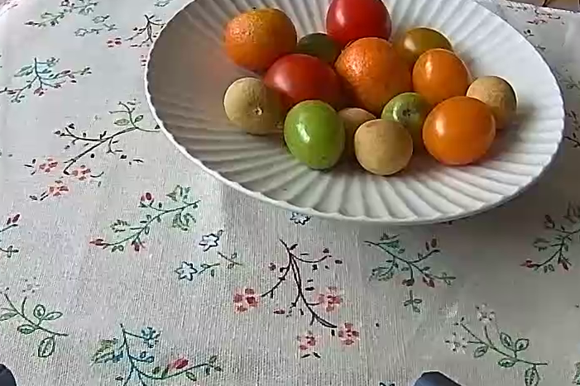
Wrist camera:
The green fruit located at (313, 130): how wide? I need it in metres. about 0.027m
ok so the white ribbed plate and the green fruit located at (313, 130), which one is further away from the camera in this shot the white ribbed plate
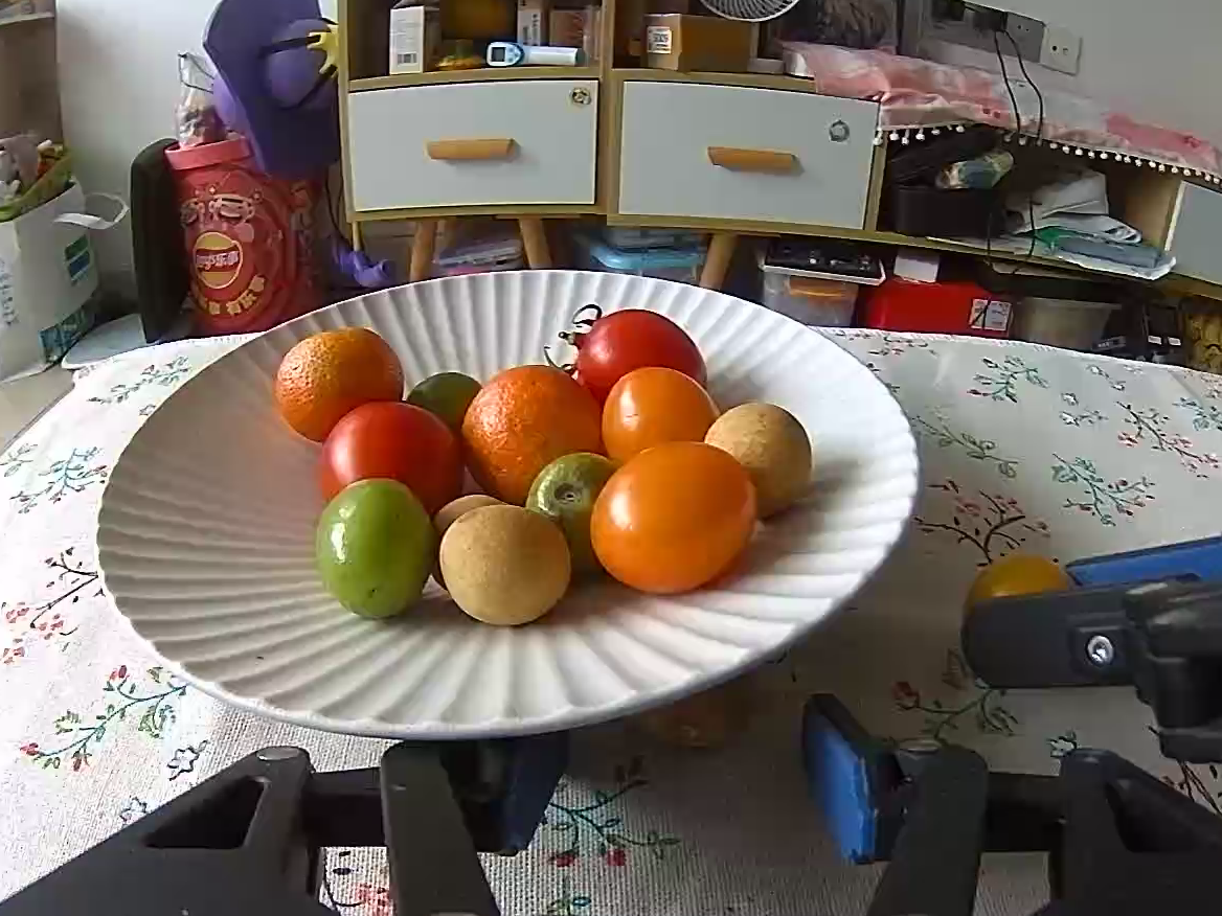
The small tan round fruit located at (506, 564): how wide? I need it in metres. about 0.026m
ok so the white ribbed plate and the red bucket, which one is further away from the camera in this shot the red bucket
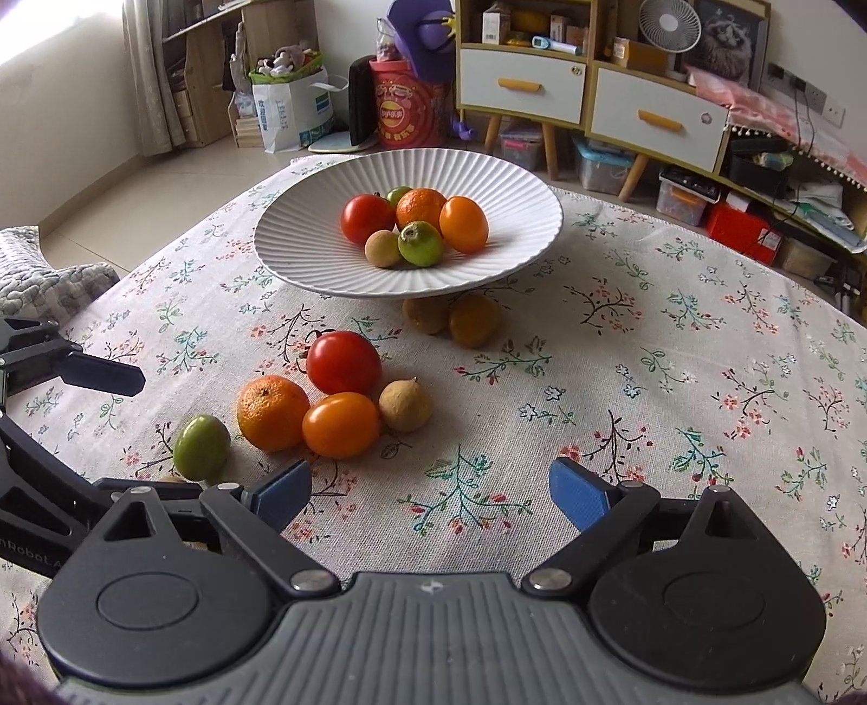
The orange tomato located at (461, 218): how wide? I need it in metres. about 0.030m
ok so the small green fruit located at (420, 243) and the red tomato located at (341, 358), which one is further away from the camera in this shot the small green fruit
